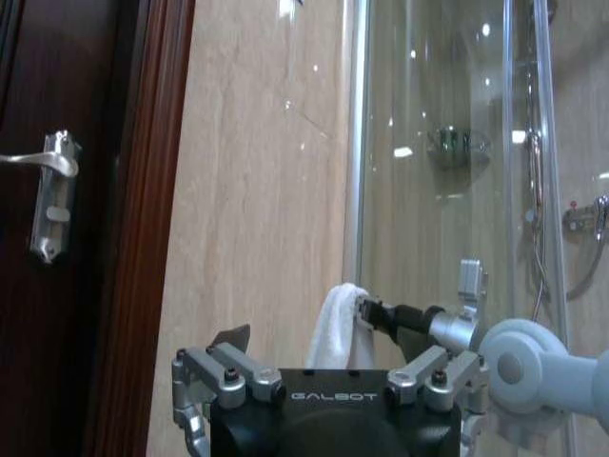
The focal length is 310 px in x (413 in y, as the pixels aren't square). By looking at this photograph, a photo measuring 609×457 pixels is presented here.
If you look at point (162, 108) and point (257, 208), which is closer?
point (162, 108)

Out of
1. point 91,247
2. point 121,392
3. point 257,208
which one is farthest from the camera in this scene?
point 257,208

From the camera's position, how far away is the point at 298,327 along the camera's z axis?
696 mm

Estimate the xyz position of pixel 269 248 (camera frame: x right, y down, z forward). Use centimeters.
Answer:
(-9.0, 3.0, 64.3)

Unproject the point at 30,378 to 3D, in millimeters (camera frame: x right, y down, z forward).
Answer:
(-390, 156, 419)

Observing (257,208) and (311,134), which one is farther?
(311,134)

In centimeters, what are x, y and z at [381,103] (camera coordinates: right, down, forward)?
(19.5, -26.9, 89.2)

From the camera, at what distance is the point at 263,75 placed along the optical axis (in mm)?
650

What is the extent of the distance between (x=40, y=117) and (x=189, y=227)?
235 millimetres

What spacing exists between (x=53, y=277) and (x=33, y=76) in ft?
0.716

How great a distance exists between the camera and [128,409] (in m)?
0.409

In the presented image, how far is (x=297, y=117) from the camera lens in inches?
28.63

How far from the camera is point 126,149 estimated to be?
0.449m

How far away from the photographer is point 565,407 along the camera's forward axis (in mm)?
295

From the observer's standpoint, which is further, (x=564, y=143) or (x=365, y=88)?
(x=564, y=143)

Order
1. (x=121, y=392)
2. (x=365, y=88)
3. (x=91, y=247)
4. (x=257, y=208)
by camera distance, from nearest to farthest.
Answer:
1. (x=121, y=392)
2. (x=91, y=247)
3. (x=257, y=208)
4. (x=365, y=88)

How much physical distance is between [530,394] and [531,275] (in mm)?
380

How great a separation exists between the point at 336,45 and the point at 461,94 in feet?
1.143

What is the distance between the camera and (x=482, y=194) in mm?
689

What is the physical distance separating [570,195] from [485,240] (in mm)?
898

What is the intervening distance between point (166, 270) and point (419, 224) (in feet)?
1.883

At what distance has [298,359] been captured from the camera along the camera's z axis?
0.693m

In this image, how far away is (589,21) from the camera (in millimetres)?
1290
